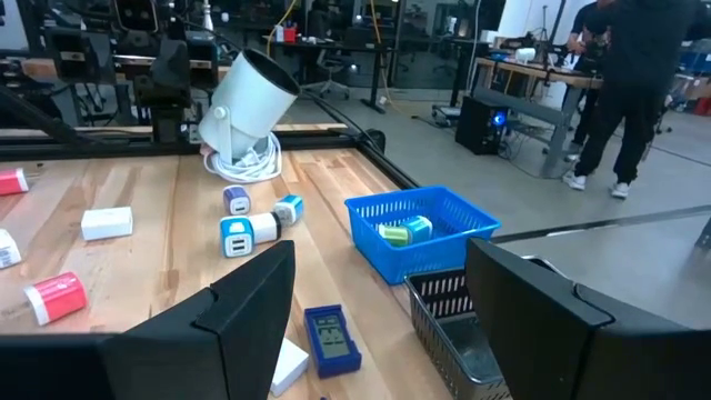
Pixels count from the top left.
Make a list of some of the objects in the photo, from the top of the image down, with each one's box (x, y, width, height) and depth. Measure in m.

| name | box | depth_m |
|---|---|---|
| black office chair | [302, 9, 50, 90] | 4.907 |
| black office chair | [398, 22, 29, 50] | 4.734 |
| black office chair | [432, 34, 25, 43] | 4.829 |
| white spotlight lamp | [198, 49, 102, 131] | 0.532 |
| black computer tower | [455, 97, 53, 57] | 3.542 |
| coiled white cable | [203, 132, 79, 51] | 0.590 |
| blue plastic basket | [346, 187, 155, 97] | 0.471 |
| blue white usb charger | [273, 194, 30, 32] | 0.467 |
| white box | [81, 207, 51, 34] | 0.417 |
| blue white usb charger | [220, 216, 36, 42] | 0.401 |
| black plastic basket | [405, 269, 105, 131] | 0.344 |
| red white cylinder | [24, 272, 63, 54] | 0.300 |
| blue digital thermometer | [304, 304, 58, 75] | 0.294 |
| white box | [271, 338, 38, 59] | 0.280 |

